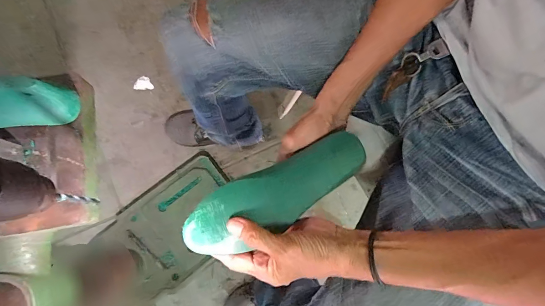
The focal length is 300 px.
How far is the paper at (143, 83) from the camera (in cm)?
90.7
